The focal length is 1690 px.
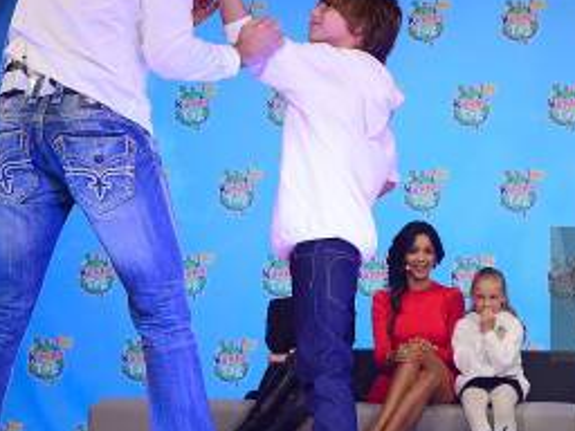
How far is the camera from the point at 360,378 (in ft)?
23.7

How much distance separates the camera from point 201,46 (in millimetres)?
3870

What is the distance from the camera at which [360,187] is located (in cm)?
437

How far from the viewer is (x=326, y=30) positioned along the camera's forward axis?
14.7 ft

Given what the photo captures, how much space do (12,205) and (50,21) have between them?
0.42 meters

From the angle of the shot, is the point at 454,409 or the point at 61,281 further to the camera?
the point at 61,281

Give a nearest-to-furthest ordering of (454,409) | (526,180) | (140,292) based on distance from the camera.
(140,292) < (454,409) < (526,180)

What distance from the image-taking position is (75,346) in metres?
8.30

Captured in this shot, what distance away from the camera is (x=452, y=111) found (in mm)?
7988

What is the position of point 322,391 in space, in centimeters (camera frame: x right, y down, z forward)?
(9, 44, 425)

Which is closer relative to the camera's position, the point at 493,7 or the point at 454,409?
the point at 454,409

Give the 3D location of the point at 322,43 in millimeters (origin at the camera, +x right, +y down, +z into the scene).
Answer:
(91, -454, 4465)

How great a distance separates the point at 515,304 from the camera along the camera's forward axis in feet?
25.7

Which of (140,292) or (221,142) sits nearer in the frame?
(140,292)

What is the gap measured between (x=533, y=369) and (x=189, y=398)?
369 cm

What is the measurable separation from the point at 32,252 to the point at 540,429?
3218mm

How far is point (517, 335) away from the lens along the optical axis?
6.72 m

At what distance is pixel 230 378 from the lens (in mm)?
8129

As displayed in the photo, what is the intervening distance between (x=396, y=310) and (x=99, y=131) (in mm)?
3354

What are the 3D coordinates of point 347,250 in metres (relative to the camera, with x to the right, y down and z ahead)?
(0.15, 0.09, 4.30)

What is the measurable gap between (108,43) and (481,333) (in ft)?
10.8

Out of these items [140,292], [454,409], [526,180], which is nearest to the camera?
[140,292]

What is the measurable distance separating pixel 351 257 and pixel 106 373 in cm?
410
